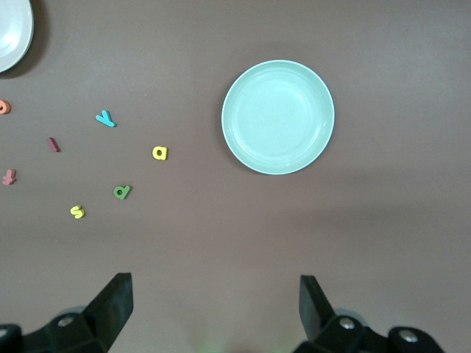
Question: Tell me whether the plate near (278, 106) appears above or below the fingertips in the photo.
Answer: above

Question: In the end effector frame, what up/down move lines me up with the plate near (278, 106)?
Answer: 5.8 inches up

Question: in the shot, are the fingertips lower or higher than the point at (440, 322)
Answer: higher

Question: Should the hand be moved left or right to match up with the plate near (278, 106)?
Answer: right

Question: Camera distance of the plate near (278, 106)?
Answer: 20.3 inches

